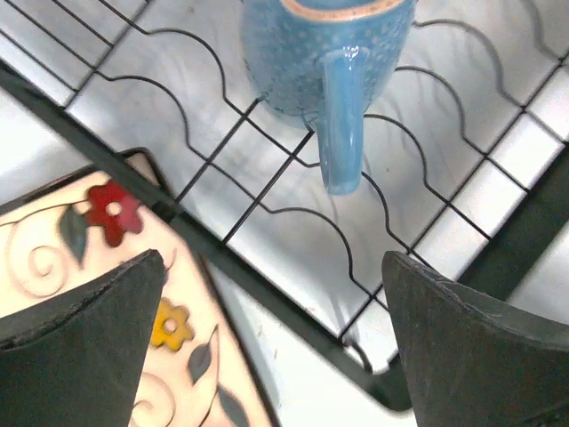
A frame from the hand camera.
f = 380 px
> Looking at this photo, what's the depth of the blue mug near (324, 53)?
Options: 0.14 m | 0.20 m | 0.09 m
0.14 m
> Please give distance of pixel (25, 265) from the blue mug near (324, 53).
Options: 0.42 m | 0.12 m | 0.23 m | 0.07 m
0.23 m
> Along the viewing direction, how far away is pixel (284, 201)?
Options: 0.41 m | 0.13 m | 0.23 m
0.23 m
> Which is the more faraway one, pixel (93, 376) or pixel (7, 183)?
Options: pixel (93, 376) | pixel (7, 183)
pixel (7, 183)
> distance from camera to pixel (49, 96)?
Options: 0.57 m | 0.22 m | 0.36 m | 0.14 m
0.22 m
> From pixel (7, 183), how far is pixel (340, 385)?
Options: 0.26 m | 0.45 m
0.26 m
